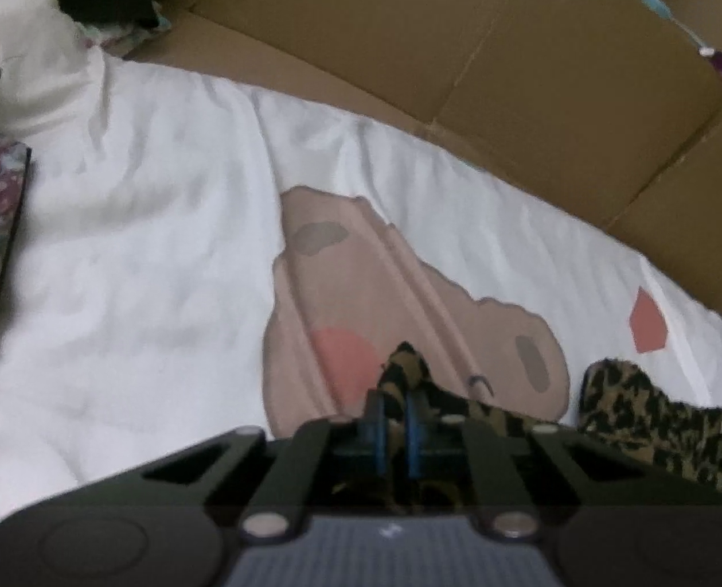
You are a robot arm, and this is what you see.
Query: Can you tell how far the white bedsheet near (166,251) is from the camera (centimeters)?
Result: 18.8 cm
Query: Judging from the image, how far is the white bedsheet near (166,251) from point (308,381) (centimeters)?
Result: 9.1 cm
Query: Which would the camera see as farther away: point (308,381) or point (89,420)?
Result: point (308,381)
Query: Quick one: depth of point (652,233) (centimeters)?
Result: 35.5 cm
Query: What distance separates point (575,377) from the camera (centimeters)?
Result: 23.8 cm
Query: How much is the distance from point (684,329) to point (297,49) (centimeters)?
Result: 45.9 cm
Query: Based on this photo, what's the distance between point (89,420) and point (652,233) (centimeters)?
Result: 46.4 cm
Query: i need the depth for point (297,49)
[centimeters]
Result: 36.3 cm
